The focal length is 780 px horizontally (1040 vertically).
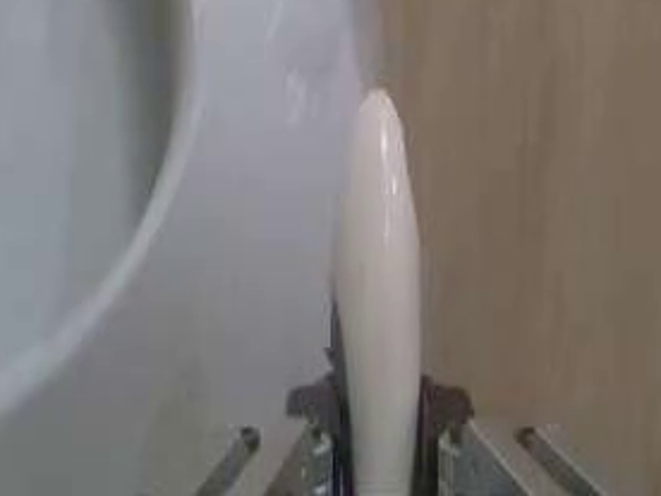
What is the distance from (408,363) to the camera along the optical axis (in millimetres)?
186

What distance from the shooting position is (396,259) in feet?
0.618

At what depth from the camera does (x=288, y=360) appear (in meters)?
0.288

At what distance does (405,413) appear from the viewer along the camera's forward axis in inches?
7.24

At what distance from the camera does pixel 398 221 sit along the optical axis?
19.1cm
